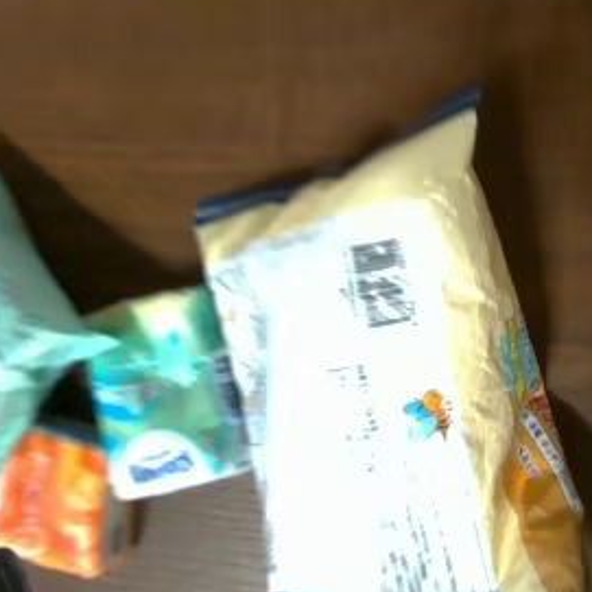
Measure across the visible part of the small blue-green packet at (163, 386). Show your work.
Physical span ≈ 6.9 cm
Opposite edges: (146, 299), (183, 487)
Span in the image = √((183 - 146)² + (487 - 299)²) = 192 px
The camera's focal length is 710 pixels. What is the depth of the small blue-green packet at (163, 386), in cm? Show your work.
Depth = focal length × physical span / span in the image = 710 × 6.9 / 192 = 25.5 cm
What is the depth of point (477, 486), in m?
0.213
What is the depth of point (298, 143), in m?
0.273
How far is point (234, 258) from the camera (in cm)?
24.2
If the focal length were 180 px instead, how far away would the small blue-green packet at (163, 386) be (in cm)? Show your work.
Depth = focal length × physical span / span in the image = 180 × 6.9 / 192 = 6.5 cm
